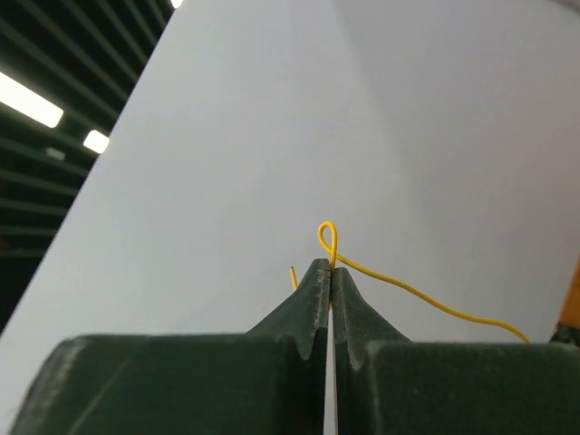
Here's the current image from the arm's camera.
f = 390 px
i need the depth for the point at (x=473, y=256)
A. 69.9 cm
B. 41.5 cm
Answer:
A
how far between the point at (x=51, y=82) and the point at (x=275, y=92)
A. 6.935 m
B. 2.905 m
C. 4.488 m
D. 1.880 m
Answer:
D
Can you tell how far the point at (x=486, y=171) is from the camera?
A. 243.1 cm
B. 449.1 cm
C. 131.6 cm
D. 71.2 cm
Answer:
D
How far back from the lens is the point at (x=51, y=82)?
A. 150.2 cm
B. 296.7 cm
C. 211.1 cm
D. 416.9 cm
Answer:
C
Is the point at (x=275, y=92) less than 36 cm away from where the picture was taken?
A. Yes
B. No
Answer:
B
